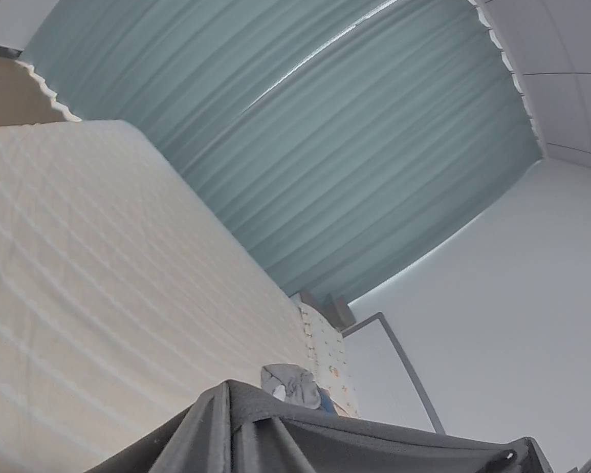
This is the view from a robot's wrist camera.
Give the 3D distance separating the surface at (71, 78) and the surface at (87, 450).
A) 2.19 m
B) 3.41 m
=> A
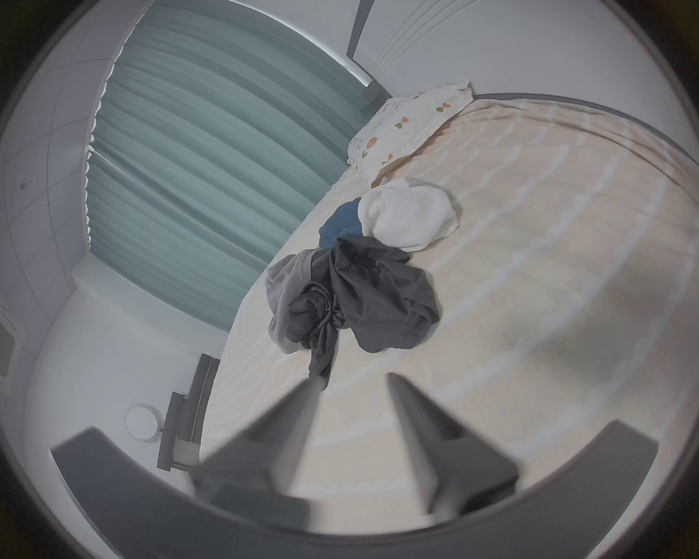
Give the 3D distance separating the surface at (432, 145) and the surface at (316, 203).
A) 1.17 m
B) 1.85 m
=> A
